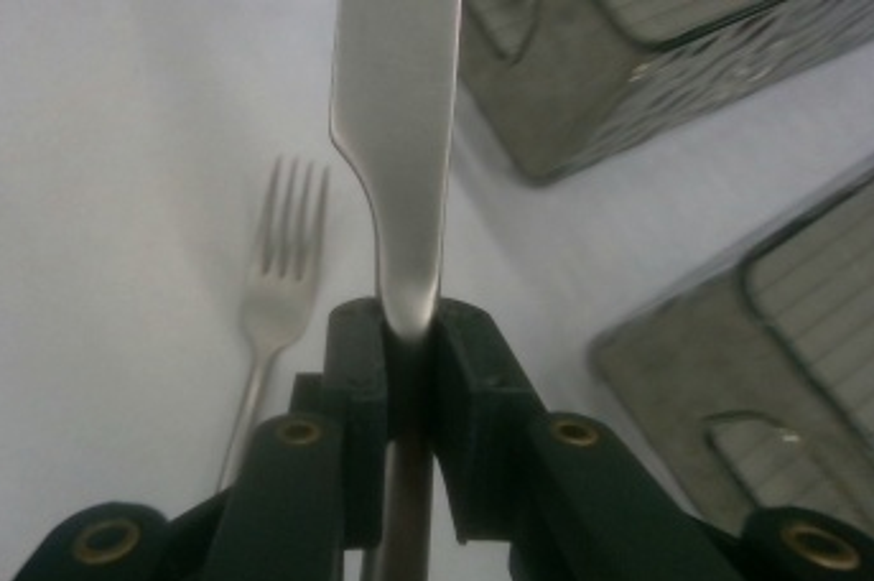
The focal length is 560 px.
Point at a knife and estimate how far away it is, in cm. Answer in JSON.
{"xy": [396, 36], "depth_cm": 8.8}
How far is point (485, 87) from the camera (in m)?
0.209
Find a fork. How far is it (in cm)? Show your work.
Pixel: (286, 248)
Endpoints: (243, 323), (301, 333)
Apparent span = √((301 − 243)² + (333 − 323)²) = 59 px
Actual span ≈ 2.0 cm
Depth = focal length × actual span / apparent span = 560 × 2.0 / 59 = 19.0 cm
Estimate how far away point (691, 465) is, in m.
0.172
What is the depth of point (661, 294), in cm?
20.8
